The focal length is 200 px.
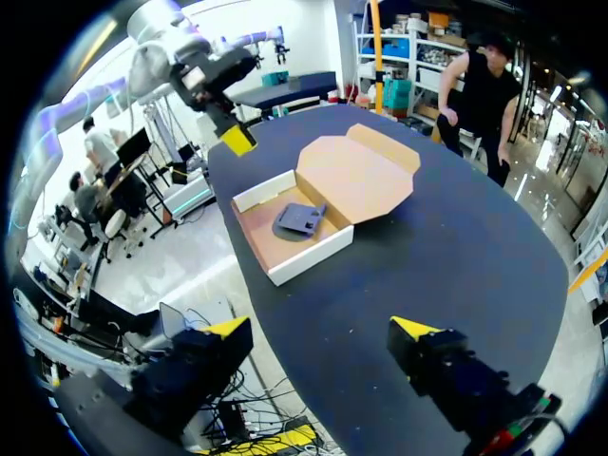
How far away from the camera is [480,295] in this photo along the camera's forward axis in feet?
0.785

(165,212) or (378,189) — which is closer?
(378,189)

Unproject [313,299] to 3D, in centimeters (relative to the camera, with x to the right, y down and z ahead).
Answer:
(-0.6, 8.0, 27.8)

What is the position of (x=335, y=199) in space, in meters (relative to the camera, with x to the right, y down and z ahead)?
(0.031, -0.076, 0.331)

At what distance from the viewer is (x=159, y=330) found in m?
0.675

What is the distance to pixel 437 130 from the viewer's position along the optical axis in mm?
1833

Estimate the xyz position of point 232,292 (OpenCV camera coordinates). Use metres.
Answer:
(-0.520, 0.296, 1.113)

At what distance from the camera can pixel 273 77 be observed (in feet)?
5.170

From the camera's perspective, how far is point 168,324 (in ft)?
2.421

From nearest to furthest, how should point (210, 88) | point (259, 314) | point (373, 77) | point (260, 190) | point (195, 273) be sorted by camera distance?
1. point (210, 88)
2. point (259, 314)
3. point (260, 190)
4. point (195, 273)
5. point (373, 77)

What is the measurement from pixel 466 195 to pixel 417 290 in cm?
30.5

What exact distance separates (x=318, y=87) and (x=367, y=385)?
5.578 ft

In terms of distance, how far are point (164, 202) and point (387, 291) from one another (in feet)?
6.001

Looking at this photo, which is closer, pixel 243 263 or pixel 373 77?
pixel 243 263

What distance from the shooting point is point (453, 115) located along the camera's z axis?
846mm

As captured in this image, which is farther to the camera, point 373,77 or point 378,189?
point 373,77

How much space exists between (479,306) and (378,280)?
0.601ft

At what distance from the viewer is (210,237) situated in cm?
140.8

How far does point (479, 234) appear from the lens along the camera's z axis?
30.7cm

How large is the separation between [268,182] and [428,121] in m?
2.979

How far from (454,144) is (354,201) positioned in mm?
1311

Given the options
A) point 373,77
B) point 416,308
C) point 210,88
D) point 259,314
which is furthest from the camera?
point 373,77

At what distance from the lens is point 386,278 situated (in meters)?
0.283
